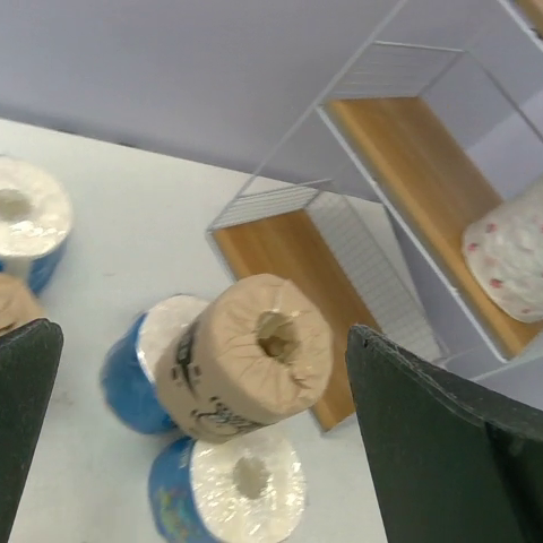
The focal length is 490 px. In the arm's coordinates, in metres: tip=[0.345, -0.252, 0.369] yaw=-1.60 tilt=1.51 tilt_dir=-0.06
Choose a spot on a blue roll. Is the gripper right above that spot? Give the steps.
Blue roll: at (138, 350)
Going straight down, the gripper lands at: (10, 514)
Offset right in the picture ≈ 0.060 m
Offset up in the picture ≈ 0.120 m
Picture right, in the arm's axes = (cos(yaw), sin(yaw)) = (cos(-1.60), sin(-1.60)) = (-0.029, -1.000)
Picture up, in the arm's axes = (-sin(yaw), cos(yaw)) = (1.000, -0.029)
Move = offset right × picture right + offset up × picture up = 0.060 × (-0.029, -1.000) + 0.120 × (1.000, -0.029) = (0.118, -0.063) m
New position = tip + move = (0.345, -0.252) + (0.118, -0.063) = (0.463, -0.315) m
Length of the move = √(0.118² + (-0.063)²) = 0.134 m
Lined up (within 0.02 m)? 0.134 ≥ 0.02, so no
